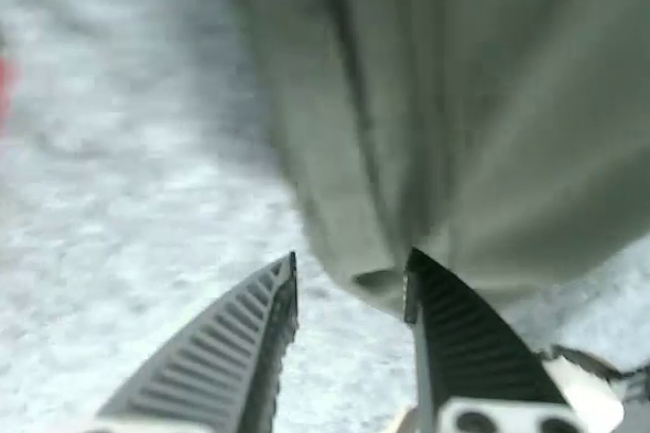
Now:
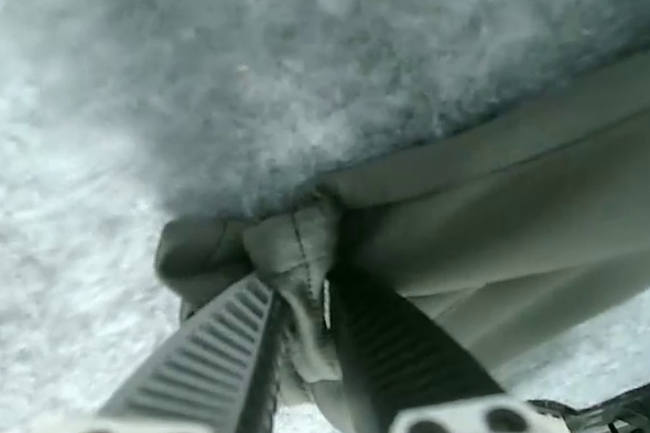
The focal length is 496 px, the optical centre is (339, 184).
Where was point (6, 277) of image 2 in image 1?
[94, 95]
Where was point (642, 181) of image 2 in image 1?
out of view
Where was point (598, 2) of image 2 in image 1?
out of view
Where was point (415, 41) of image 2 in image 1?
out of view
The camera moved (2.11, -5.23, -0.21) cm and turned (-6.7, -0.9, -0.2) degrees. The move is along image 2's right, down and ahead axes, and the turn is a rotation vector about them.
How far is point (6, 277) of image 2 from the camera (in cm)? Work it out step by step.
Match in image 1: (94, 95)
Lens distortion: small
With the camera's turn undone = (94, 95) rotated by (6.7, 0.9, 0.2) degrees = (97, 34)
Disparity in y = 34 − 277 = -243 px
Pixels from centre = 34 − 184 = -150 px
Depth = (focal length × move down − pixels from centre × move ahead) / disparity = (496 × (-5.23) − (-150) × (-0.21)) / (-243) = (-2594.08 − 31.5) / (-243) = -2625.58 / (-243) = 10.8 cm
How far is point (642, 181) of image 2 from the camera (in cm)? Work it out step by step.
Match in image 1: out of view, so can't triangulate
Depth ≈ 11.0 cm
